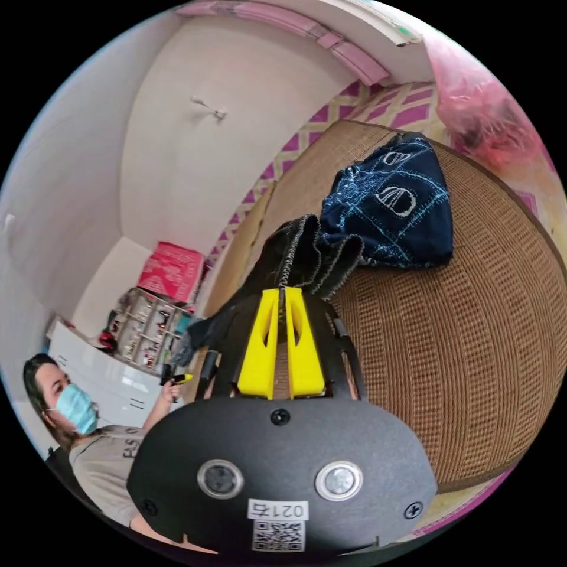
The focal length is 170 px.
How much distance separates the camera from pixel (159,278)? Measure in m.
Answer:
About 2.411 meters.
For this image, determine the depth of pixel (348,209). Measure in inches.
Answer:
About 12.3 inches.
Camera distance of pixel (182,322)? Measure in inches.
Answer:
About 102.4 inches.
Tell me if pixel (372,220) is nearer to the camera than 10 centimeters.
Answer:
Nope.
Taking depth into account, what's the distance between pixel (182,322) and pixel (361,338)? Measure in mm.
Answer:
About 3111 millimeters.
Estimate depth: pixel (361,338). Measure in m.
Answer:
About 0.253 meters.
